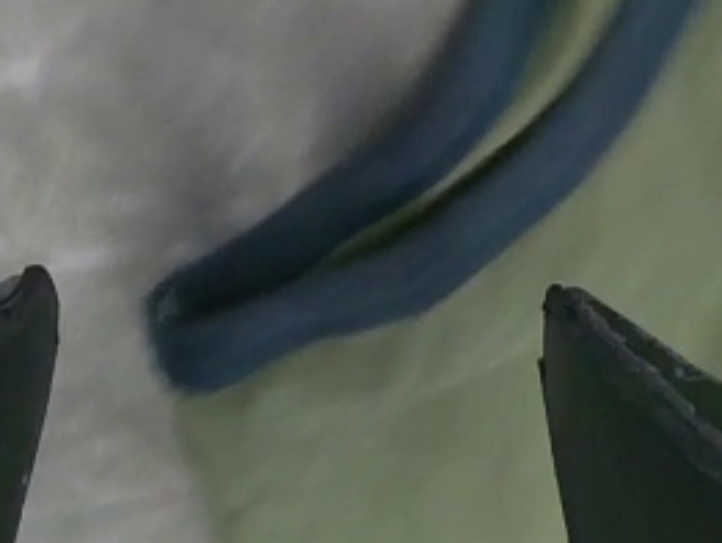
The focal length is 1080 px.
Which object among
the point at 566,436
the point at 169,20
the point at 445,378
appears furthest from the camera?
the point at 445,378

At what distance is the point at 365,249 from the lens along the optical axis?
0.22 meters

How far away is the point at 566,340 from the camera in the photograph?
139 mm

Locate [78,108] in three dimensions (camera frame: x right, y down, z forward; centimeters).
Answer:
(-5.5, -3.2, 20.7)

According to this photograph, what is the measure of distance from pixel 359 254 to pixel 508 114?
0.139 ft

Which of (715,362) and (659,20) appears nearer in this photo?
(659,20)

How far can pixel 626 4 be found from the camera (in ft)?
0.66

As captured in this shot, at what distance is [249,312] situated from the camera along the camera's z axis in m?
0.22

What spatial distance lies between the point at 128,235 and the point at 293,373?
50 mm

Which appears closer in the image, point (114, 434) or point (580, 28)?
point (580, 28)

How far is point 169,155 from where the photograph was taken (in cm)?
21.5

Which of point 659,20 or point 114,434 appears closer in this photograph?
point 659,20

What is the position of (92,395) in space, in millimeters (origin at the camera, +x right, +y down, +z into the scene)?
(-59, 27, 240)

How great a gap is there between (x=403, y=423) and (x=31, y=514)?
0.09 meters

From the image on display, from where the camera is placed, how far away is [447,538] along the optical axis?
27.6cm

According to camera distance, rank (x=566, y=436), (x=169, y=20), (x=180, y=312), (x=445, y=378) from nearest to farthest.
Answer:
(x=566, y=436), (x=169, y=20), (x=180, y=312), (x=445, y=378)

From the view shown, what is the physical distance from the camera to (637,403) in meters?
0.11

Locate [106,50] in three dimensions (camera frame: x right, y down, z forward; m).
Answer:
(-0.049, -0.042, 0.203)

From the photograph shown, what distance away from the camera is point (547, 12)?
20.1 centimetres

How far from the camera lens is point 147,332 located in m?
0.23
